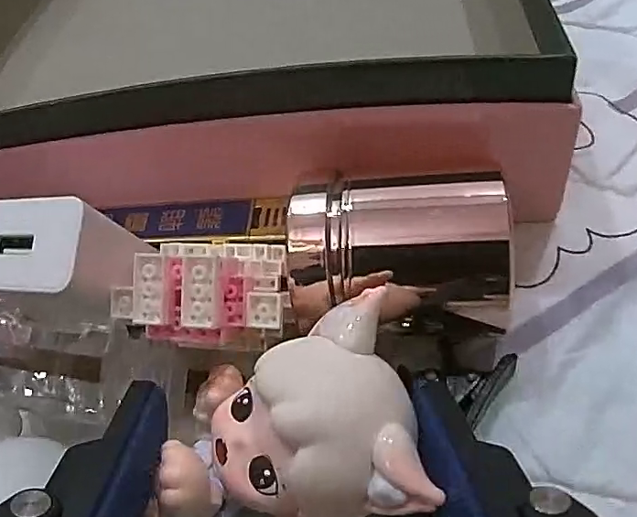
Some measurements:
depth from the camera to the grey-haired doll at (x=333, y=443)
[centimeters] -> That's 9.7 centimeters.
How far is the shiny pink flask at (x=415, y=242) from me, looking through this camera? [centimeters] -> Depth: 12.5 centimeters.
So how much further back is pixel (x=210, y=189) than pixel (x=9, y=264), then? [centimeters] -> About 4.7 centimeters further away.
